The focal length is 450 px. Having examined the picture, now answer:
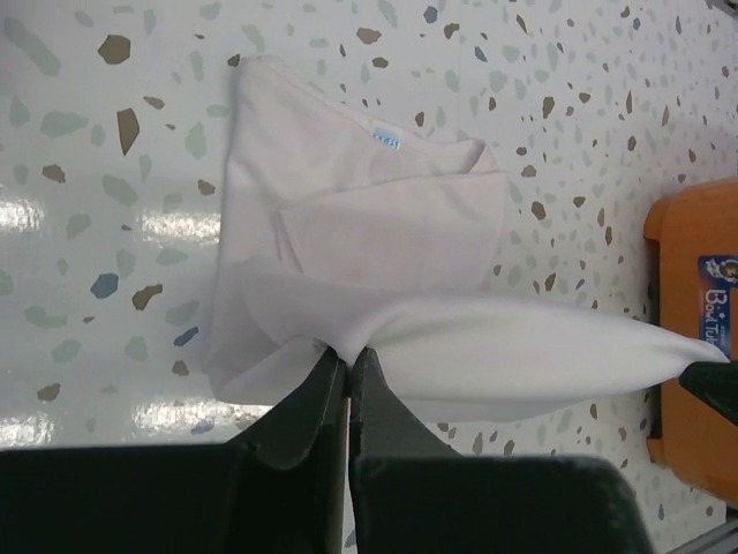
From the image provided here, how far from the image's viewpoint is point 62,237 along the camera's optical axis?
24.4cm

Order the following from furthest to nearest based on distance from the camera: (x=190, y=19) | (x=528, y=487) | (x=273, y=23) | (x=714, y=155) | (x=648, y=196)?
1. (x=714, y=155)
2. (x=648, y=196)
3. (x=273, y=23)
4. (x=190, y=19)
5. (x=528, y=487)

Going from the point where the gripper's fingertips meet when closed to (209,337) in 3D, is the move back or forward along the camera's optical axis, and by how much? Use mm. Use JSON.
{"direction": "forward", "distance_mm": 135}

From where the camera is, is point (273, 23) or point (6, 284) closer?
point (6, 284)

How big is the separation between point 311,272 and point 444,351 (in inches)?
6.46

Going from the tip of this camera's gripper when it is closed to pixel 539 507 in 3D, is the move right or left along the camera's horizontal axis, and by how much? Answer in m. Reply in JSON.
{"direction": "right", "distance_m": 0.020}

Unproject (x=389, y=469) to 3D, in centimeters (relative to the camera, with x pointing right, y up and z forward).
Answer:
(0.1, -1.4, 3.3)

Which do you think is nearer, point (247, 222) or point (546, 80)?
point (247, 222)

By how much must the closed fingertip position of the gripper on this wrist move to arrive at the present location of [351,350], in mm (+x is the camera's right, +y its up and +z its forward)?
(1, 4, -16)

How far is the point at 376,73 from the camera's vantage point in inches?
13.29

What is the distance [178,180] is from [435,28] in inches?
9.46

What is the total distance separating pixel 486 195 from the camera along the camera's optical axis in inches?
15.13

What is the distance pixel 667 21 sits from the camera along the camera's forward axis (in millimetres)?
531

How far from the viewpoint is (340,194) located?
31.8cm

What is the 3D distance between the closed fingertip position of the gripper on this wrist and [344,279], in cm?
17.8

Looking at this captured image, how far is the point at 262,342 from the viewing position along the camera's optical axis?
28.1 centimetres

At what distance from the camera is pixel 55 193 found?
242 mm

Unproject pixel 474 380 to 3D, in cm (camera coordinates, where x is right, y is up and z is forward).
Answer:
(3.7, -3.8, 17.1)

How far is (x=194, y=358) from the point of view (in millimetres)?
279

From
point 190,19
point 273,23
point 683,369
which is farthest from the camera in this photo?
point 273,23

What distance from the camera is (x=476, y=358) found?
0.564ft

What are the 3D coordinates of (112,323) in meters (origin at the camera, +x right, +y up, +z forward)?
(-0.152, -0.025, 0.256)

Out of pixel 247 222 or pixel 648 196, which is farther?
pixel 648 196

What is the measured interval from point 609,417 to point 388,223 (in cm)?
35.0

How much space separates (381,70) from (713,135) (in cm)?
51.2

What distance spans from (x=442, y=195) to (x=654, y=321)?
346 mm

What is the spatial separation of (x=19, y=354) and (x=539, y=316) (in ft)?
0.86
